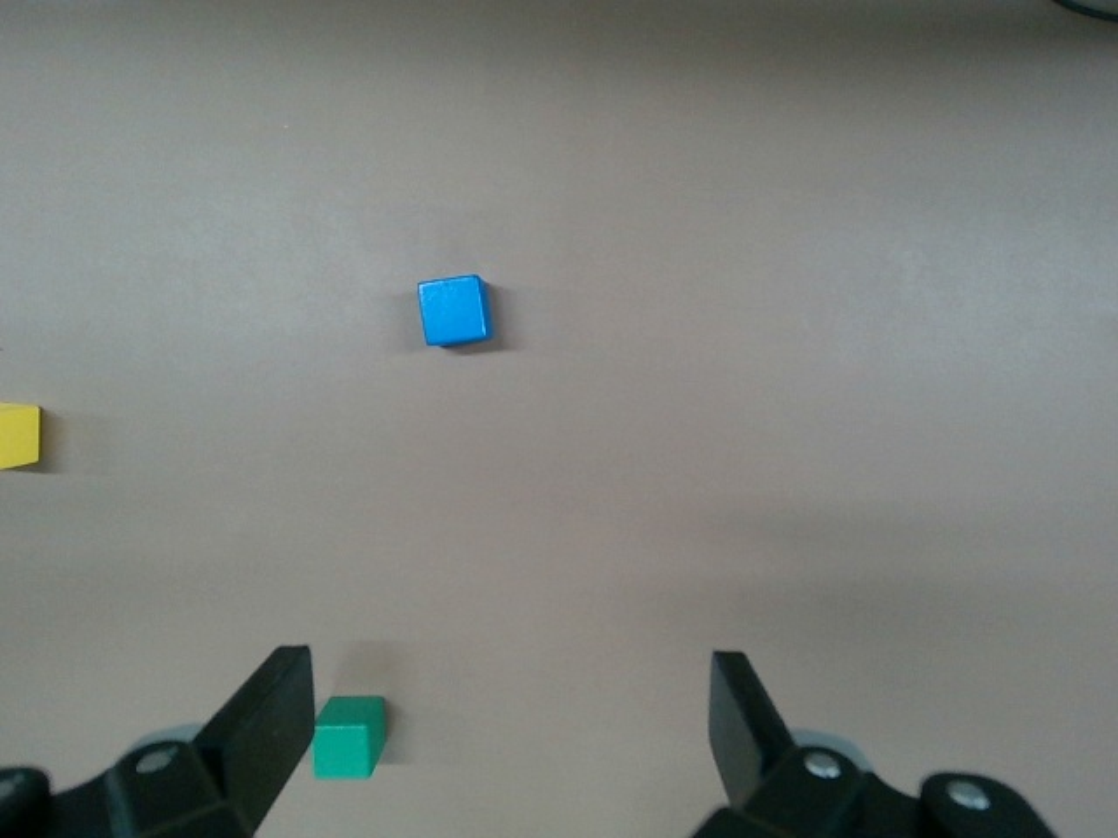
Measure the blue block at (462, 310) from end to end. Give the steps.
True span ≈ 5.7 cm
Opposite edges: (419, 317), (492, 306)
Apparent span = √((492 - 419)² + (317 - 306)²) = 74 px
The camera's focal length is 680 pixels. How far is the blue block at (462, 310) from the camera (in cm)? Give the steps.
Distance = focal length × true span / apparent span = 680 × 5.7 / 74 = 52.4 cm
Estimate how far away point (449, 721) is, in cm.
61.4
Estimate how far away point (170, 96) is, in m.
0.56
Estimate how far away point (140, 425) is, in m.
0.59
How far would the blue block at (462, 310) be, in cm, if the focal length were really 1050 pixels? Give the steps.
Distance = focal length × true span / apparent span = 1050 × 5.7 / 74 = 80.9 cm
